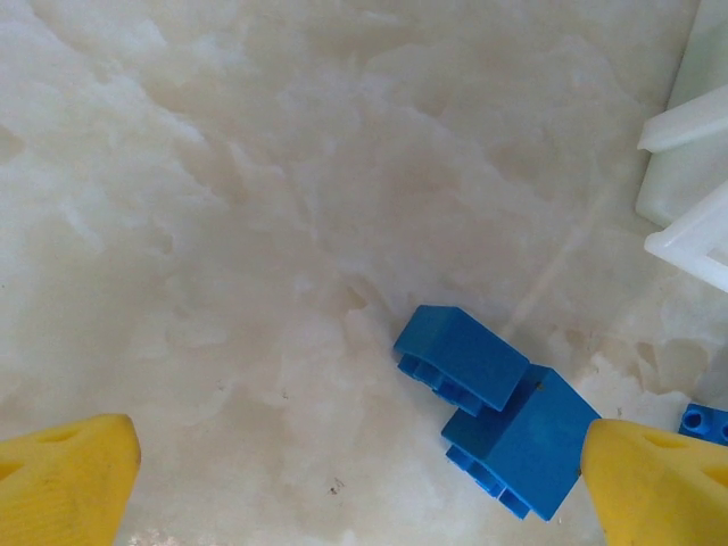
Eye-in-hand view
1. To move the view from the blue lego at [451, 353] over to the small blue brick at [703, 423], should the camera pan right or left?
Right
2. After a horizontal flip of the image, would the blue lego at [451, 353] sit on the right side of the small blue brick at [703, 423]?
Yes
